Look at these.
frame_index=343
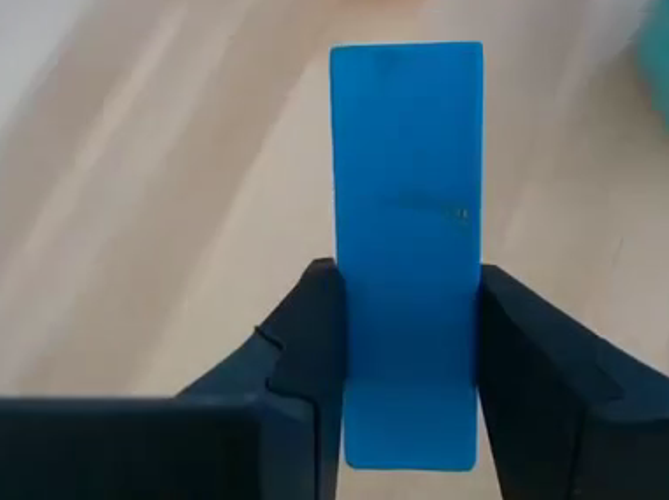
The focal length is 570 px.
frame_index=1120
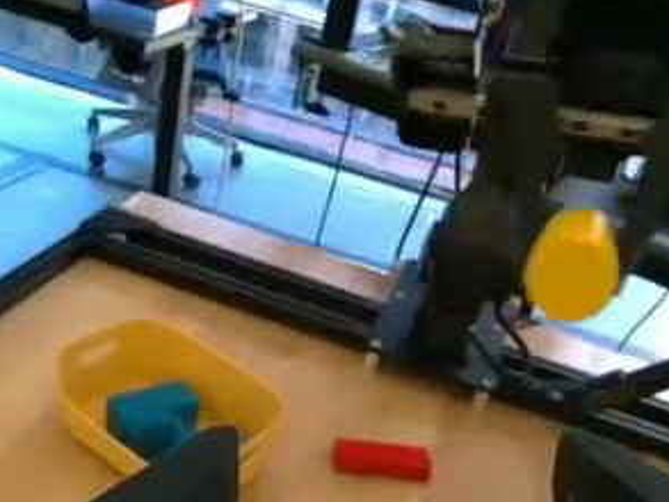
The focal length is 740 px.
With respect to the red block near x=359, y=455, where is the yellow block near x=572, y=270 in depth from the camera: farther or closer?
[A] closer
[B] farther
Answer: [A]
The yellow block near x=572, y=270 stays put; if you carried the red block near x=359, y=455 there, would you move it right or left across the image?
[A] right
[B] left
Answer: [A]
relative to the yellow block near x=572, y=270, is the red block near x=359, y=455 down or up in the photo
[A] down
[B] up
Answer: [A]
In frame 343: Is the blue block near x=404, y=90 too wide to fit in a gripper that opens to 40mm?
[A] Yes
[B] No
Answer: [B]
